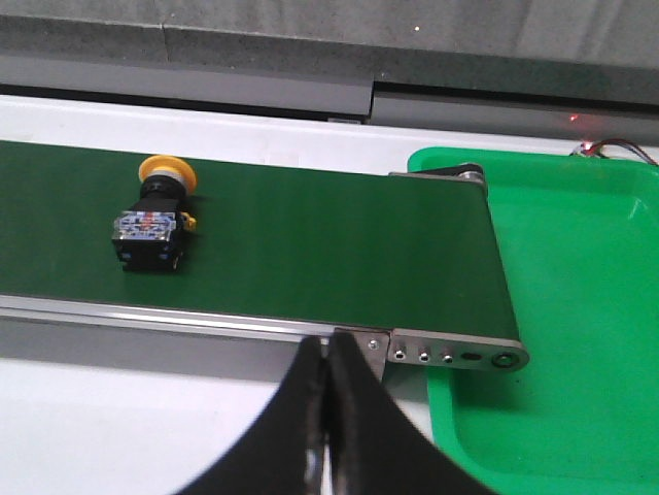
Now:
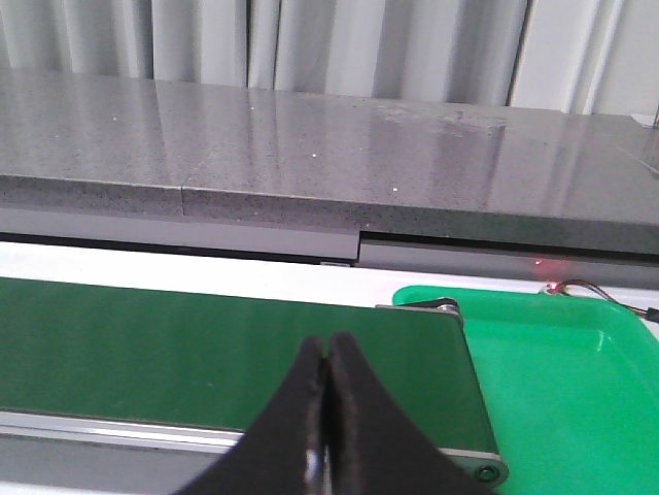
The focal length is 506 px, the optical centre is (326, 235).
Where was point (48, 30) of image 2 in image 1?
out of view
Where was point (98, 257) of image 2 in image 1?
[77, 110]
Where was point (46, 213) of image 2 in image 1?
[13, 59]
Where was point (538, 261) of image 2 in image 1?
[573, 117]
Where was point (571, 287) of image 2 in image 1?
[609, 147]
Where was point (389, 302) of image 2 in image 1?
[405, 168]
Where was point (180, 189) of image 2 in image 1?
[162, 28]
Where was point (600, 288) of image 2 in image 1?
[641, 148]
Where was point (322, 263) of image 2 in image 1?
[330, 120]
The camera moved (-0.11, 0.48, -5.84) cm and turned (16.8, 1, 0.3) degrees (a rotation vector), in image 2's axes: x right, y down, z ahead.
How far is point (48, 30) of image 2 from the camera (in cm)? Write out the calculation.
Match in image 1: out of view, so can't triangulate
Estimated depth ≈ 113.1 cm
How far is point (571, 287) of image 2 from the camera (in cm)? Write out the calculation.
Match in image 1: (609, 147)
Lens distortion: small
With the camera's turn undone = (609, 147) rotated by (-16.8, -1, -0.3) degrees = (595, 295)
Parallax in x = 595 − 571 = 24 px
Pixels from centre = 595 − 326 = 269 px
Depth = (focal length × move right − pixels from centre × move ahead) ÷ parallax = (506 × (-0.11) − 269 × (-5.84)) ÷ 24 = (-55.66 − (-1570.96)) ÷ 24 = 1515.3 ÷ 24 = 63.1 cm
